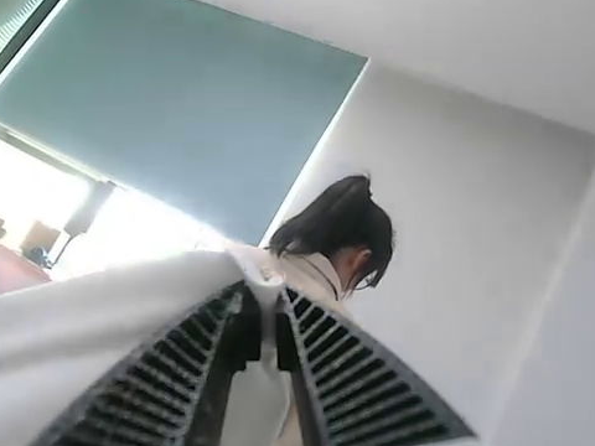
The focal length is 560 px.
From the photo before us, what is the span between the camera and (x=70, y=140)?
74.55 inches

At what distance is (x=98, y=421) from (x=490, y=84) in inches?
63.66

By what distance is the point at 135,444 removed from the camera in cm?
8.2

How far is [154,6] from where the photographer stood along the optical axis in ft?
6.612

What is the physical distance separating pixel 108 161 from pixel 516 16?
1.278 metres

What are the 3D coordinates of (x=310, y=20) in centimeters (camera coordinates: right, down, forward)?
(4.0, -61.6, 168.6)

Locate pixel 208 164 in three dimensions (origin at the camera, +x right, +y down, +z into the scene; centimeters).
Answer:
(-27.6, -18.3, 174.3)

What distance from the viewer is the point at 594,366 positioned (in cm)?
124.9

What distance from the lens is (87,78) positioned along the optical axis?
77.45 inches

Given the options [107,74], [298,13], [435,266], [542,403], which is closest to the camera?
[542,403]

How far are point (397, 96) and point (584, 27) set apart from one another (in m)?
0.569

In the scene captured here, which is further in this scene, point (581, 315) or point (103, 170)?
point (103, 170)

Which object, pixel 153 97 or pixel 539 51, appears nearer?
pixel 539 51

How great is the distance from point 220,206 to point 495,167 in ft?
2.593

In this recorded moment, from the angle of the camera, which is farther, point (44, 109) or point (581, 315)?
point (44, 109)

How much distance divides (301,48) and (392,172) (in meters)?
0.543

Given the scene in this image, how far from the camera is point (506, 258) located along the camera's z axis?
1.428 m

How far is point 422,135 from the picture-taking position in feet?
5.297

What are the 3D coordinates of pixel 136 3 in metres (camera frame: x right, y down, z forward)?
(-0.590, -0.809, 2.042)

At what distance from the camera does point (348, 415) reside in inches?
3.48

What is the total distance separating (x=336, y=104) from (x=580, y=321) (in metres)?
0.891

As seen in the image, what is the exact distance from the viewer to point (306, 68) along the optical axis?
1.782m

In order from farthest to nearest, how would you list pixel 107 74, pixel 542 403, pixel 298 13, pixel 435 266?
pixel 107 74, pixel 298 13, pixel 435 266, pixel 542 403
